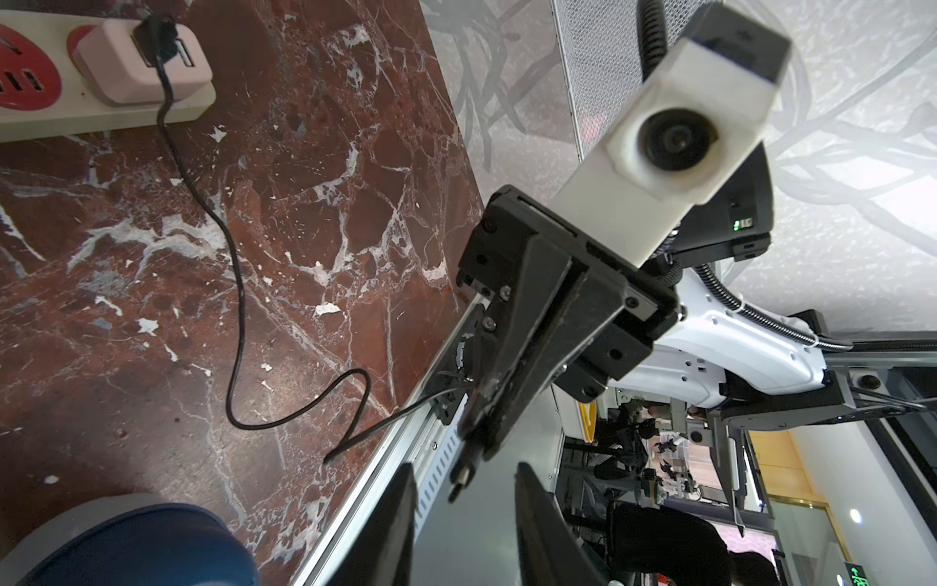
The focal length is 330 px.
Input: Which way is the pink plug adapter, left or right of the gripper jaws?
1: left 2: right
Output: 1
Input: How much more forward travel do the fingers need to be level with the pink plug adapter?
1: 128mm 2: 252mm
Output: 1
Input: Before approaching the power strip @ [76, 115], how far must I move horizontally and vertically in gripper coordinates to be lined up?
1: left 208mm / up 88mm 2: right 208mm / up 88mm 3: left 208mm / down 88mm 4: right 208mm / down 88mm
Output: 1
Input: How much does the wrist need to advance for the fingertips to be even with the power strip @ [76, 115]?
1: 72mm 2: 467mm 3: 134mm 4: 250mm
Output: 3
